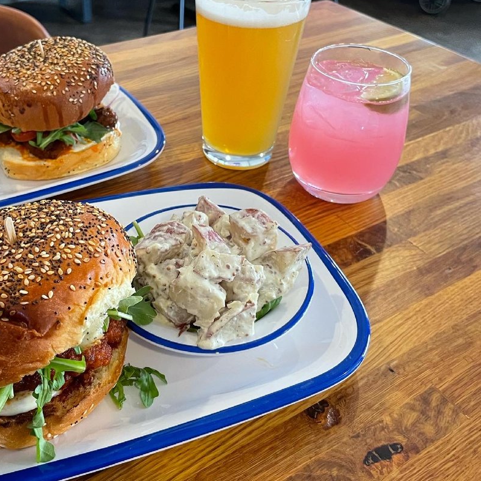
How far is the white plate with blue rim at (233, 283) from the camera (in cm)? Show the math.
Endpoints: (136, 279), (313, 279)
Real size ≈ 9.9 cm
Apparent size = 313 - 136 = 177 px
Focal length ≈ 620 px
Distance = focal length · real size / apparent size = 620 · 9.9 / 177 = 34.7 cm
